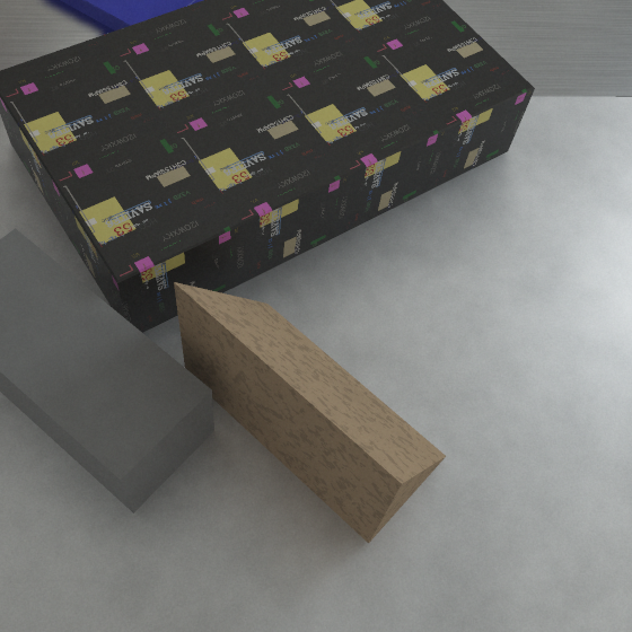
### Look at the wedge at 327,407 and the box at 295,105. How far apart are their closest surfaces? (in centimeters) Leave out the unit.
1.5

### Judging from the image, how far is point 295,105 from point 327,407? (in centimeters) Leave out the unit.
16.1

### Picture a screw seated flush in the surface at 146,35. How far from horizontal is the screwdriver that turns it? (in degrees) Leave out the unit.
90

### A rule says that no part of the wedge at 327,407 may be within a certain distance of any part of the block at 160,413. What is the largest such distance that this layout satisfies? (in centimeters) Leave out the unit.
1.0

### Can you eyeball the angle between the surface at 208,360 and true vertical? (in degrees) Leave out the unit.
0

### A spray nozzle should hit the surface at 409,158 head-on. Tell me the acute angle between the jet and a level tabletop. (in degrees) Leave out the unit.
0

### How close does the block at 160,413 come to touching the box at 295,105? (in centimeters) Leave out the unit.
0.7

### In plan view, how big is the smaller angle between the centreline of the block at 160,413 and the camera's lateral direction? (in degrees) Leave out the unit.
39

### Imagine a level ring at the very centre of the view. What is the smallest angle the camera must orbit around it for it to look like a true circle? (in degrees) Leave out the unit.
31

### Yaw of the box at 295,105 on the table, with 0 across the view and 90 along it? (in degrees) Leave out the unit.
34

